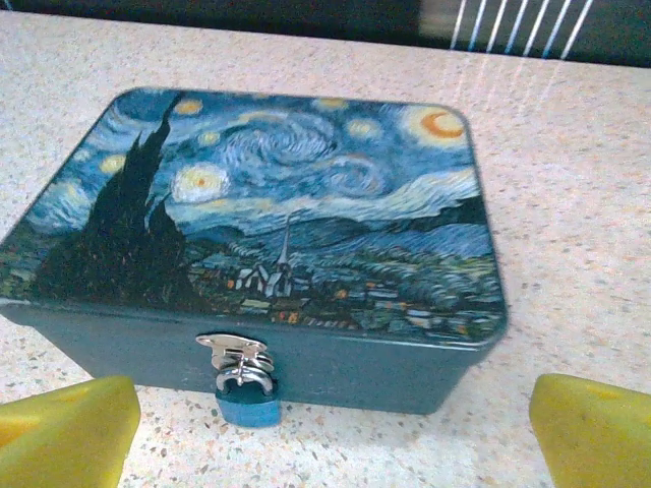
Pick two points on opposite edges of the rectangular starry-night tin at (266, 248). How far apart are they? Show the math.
True size ≈ 17.3 cm
Endpoints: (9, 232), (495, 263)
Apparent size = √((495 − 9)² + (263 − 232)²) = 487 px
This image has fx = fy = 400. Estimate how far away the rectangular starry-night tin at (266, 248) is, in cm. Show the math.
Depth = focal length × true size ÷ apparent size = 400 × 17.3 ÷ 487 = 14.2 cm
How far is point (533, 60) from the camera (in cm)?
39.0
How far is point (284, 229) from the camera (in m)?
0.145
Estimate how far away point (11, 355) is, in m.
0.190
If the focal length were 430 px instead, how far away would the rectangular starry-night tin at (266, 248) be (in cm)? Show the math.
Depth = focal length × true size ÷ apparent size = 430 × 17.3 ÷ 487 = 15.3 cm
